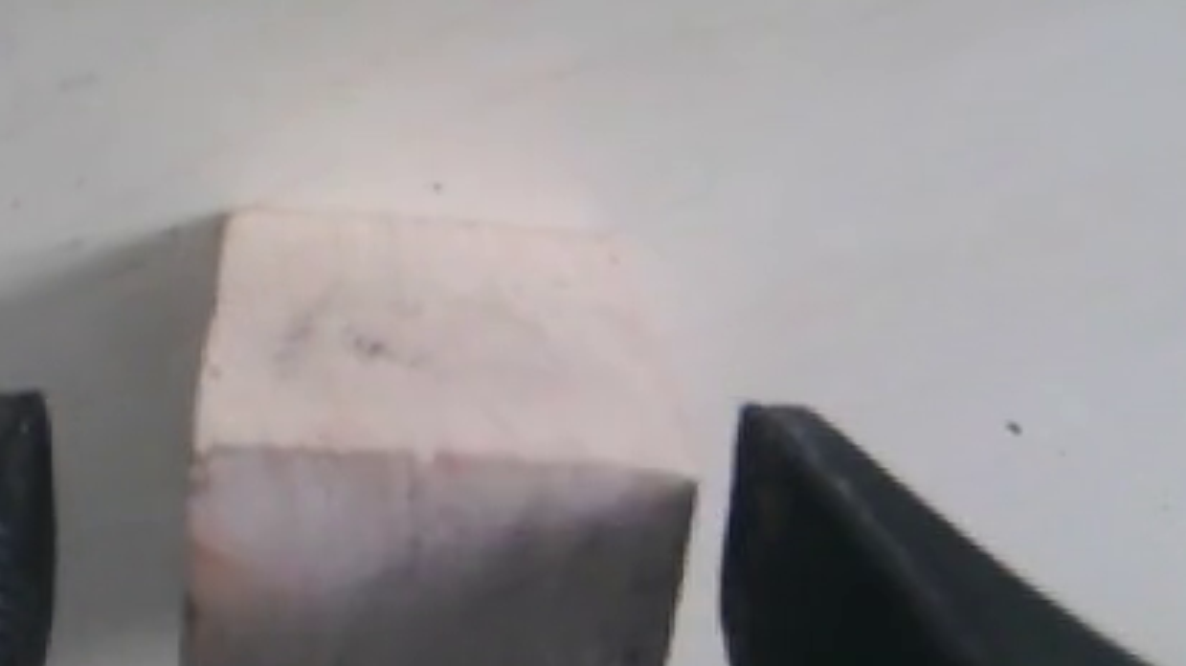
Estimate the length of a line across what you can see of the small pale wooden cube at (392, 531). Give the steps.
Real span ≈ 3.8 cm
Edges: (189, 521), (685, 547)
Span in pixels = sqrt((685 - 189)^2 + (547 - 521)^2) = 497 px
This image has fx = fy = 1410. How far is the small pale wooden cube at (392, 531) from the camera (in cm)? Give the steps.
Depth = focal length * real span / span in pixels = 1410 * 3.8 / 497 = 10.8 cm
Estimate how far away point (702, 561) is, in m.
0.16
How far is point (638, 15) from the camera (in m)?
0.13
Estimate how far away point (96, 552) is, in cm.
15.5
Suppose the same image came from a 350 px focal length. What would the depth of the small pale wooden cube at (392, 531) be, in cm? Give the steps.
Depth = focal length * real span / span in pixels = 350 * 3.8 / 497 = 2.7 cm
